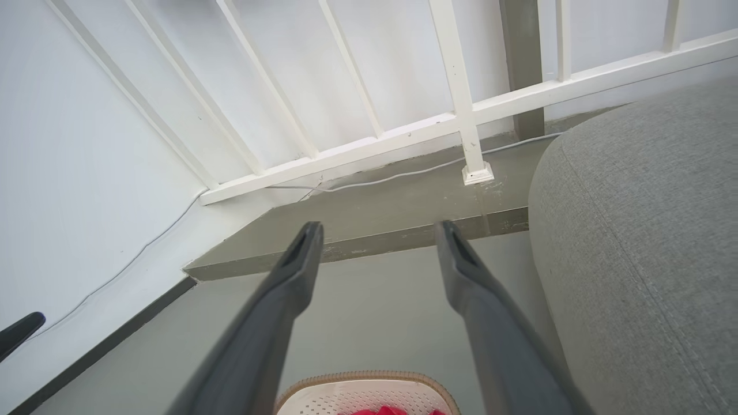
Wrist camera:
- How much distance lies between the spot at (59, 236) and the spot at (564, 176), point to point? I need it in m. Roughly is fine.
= 1.19
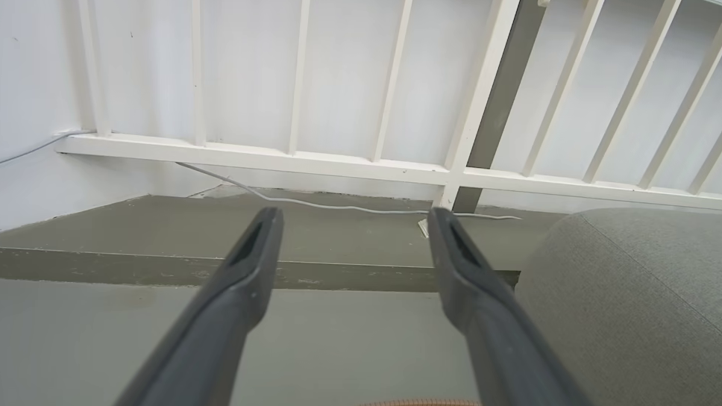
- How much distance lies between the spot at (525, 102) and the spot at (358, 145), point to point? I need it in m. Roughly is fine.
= 0.49
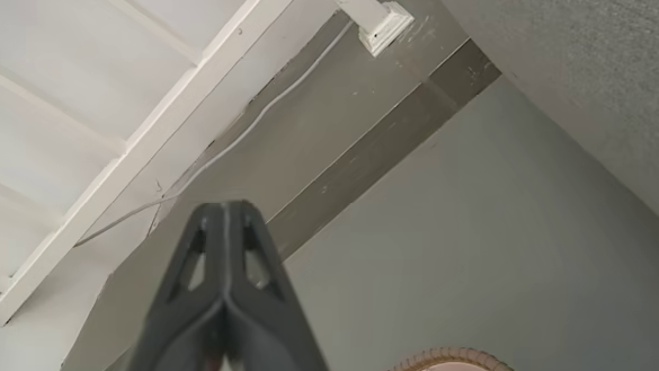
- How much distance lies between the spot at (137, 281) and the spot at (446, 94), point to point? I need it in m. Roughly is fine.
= 0.64
